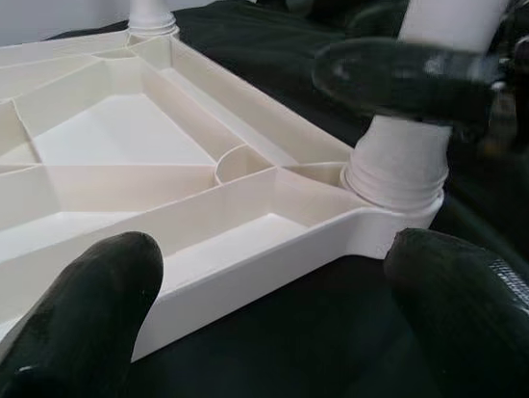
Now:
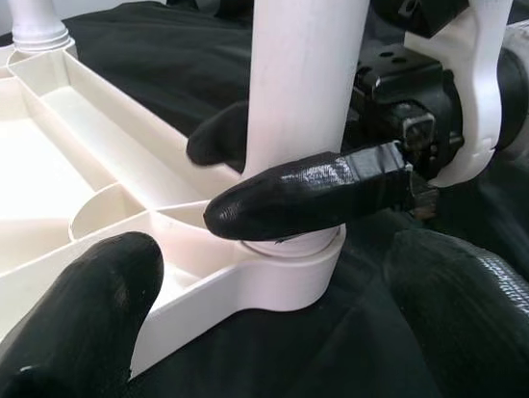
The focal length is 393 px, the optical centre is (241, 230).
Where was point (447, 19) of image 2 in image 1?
out of view
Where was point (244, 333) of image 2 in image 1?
[346, 282]
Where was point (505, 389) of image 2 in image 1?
on the gripper
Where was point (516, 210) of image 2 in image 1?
out of view
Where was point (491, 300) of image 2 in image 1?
on the gripper
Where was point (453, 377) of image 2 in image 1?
on the gripper
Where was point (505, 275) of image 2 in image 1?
on the gripper
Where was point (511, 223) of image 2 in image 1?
out of view
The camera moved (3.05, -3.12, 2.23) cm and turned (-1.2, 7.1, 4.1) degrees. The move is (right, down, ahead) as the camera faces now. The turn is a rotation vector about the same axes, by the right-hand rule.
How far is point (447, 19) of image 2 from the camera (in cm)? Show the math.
Match in image 1: out of view, so can't triangulate
Depth ≈ 13.1 cm
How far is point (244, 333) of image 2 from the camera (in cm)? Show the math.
Match in image 1: (346, 282)
Lens distortion: small
Without the rotation = (346, 282) rotated by (1.2, -7.1, -4.1) degrees = (298, 267)
Shift in y = 267 - 333 = -66 px
Pixels from centre = 267 - 230 = 37 px
Depth = (focal length · move down - pixels from centre · move ahead) / shift = (393 · (-3.12) - 37 · 2.23) / (-66) = (-1226.16 - 82.51) / (-66) = -1308.67 / (-66) = 19.8 cm
